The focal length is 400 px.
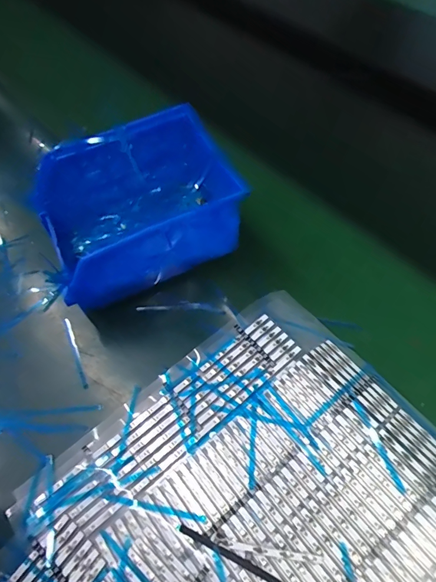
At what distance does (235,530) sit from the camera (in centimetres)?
22.7

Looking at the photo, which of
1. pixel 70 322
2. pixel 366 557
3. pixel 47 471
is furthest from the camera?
pixel 70 322

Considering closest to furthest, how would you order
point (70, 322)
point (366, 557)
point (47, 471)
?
1. point (366, 557)
2. point (47, 471)
3. point (70, 322)

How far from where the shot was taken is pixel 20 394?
0.283 metres

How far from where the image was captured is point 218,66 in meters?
0.897

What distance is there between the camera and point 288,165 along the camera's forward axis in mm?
388

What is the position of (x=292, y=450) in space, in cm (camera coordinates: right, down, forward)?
(4.5, 9.6, 24.5)

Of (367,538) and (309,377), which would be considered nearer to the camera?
(367,538)

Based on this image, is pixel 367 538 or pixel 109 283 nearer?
pixel 367 538

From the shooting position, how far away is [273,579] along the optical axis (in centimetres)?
21.4

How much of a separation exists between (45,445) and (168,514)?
0.092 meters

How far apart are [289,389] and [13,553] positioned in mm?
186

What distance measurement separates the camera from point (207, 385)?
0.270m

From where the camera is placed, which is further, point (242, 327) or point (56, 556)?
point (242, 327)

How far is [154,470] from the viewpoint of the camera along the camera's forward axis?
246 millimetres

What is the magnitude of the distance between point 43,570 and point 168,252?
201 mm

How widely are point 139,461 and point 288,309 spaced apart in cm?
14.6

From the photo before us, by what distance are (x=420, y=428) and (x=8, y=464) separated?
0.856ft

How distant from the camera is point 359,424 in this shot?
0.805ft

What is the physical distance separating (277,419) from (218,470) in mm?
48

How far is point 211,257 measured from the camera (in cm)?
31.7

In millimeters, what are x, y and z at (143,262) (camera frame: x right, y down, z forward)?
(-52, -20, 280)

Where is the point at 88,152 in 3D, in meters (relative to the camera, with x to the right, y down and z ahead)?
(-0.098, -0.104, 0.304)
